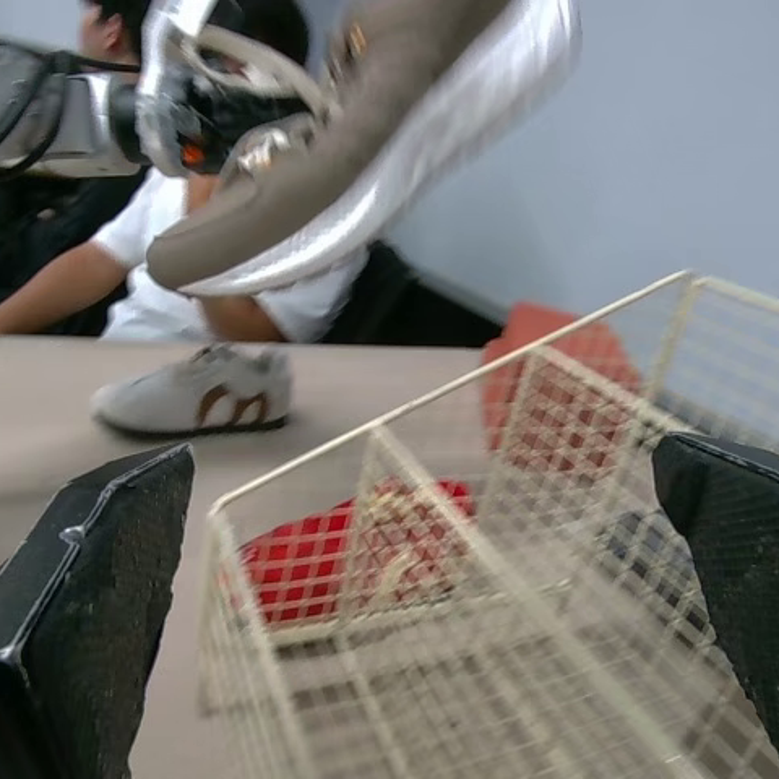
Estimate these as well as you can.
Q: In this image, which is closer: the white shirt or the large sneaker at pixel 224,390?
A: the large sneaker
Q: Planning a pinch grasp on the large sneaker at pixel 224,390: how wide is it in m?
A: roughly 0.058 metres
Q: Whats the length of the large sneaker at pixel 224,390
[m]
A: roughly 0.153 metres
